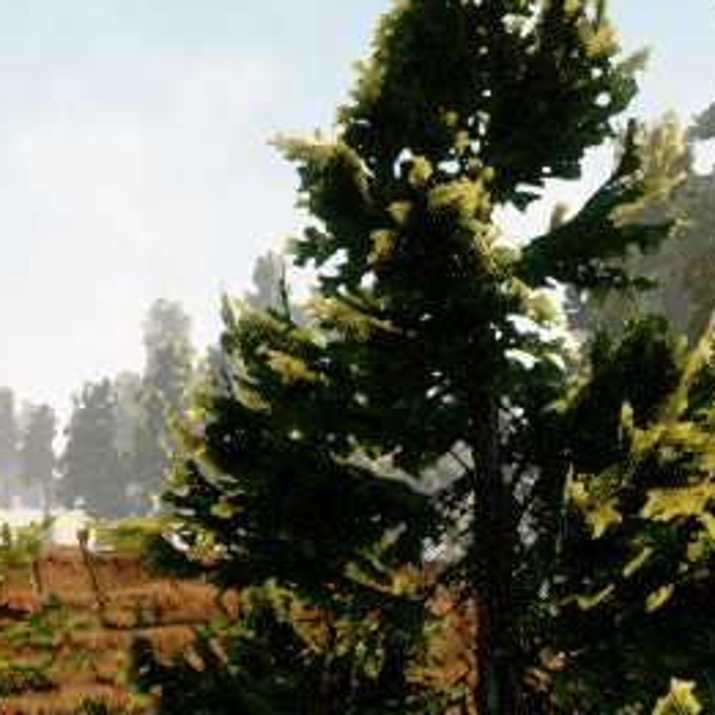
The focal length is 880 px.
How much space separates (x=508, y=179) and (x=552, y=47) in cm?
102

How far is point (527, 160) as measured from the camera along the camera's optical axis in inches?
280

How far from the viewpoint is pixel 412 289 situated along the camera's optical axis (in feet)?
17.4

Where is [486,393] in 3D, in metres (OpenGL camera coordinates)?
(0.90, -0.29, -6.42)

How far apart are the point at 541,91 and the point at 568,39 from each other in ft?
1.55

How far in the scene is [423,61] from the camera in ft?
21.8

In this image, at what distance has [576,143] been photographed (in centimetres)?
744

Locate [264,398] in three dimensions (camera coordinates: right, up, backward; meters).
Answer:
(-0.63, -0.29, -5.76)

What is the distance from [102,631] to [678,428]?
48.4 ft

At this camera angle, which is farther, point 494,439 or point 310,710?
point 310,710

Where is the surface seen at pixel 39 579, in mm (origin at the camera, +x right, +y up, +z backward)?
(-7221, -5041, -18888)

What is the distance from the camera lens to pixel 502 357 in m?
5.73

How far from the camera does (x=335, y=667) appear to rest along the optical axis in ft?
40.9

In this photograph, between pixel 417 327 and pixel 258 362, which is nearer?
pixel 417 327

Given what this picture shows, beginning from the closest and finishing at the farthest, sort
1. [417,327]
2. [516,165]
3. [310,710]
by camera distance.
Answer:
[417,327], [516,165], [310,710]

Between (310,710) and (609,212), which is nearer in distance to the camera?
(609,212)

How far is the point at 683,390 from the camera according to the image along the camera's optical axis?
5.16 metres

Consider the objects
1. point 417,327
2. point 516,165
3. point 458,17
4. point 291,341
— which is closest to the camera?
point 417,327

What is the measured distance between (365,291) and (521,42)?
7.16 feet

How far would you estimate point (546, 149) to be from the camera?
23.2ft

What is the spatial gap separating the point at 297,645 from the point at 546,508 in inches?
190

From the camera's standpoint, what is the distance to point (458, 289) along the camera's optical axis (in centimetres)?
534

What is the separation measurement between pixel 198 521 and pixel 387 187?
102 inches
